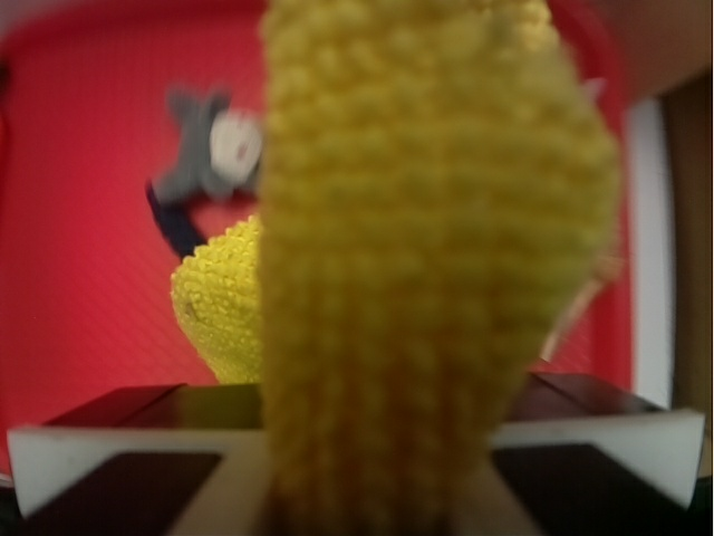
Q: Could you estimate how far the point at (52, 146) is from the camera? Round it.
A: around 21cm
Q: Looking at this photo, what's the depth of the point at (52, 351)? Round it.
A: around 21cm
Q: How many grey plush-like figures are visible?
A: One grey figure
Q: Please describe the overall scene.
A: A blurry yellow item with a bumpy texture fills much of the foreground, between the two jaws of a gripper. Behind it is a red tray containing another piece of yellow textured material and a small grey toy-like figure with a pale patch, next to a dark strip. A white edge and a brown area are visible beyond the right side of the tray.
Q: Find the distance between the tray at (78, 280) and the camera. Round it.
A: around 21cm
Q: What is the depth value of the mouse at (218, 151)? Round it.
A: around 18cm
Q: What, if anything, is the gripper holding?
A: The gripper appears to be holding a yellow item with a bumpy, textile-like texture.
